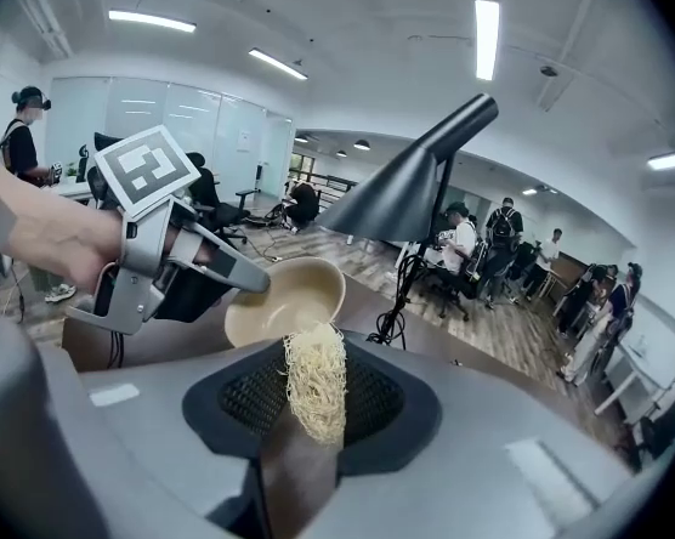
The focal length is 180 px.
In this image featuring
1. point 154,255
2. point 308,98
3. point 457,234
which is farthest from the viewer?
point 308,98

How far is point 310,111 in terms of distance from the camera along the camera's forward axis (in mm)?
3477

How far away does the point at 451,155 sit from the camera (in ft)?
0.67

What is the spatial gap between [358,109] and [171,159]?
13.973 feet

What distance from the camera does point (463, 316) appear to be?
2.02 meters

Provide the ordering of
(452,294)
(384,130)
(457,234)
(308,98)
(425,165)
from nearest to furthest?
(425,165) < (457,234) < (452,294) < (384,130) < (308,98)

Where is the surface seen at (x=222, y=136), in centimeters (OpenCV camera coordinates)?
(-229.4, -267.6, 272.6)

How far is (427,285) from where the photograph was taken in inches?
97.34

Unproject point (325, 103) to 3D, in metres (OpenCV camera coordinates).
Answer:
(-0.173, -3.722, 3.196)

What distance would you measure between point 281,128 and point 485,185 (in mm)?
4831

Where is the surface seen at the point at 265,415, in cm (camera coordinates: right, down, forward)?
(-3.5, 7.8, 8.0)

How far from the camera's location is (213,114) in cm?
233.0

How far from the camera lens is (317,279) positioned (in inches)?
7.87

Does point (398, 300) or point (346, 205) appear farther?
point (398, 300)

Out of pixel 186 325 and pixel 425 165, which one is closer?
pixel 425 165

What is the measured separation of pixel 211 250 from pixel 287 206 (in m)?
3.25

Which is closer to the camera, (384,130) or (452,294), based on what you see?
(452,294)

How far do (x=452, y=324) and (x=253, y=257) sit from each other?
230.8 centimetres

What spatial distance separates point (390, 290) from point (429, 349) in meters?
1.71

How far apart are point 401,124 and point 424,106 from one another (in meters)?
0.53

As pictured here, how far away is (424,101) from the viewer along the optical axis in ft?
7.48

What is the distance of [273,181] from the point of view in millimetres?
4265

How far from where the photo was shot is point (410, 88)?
2.24 m
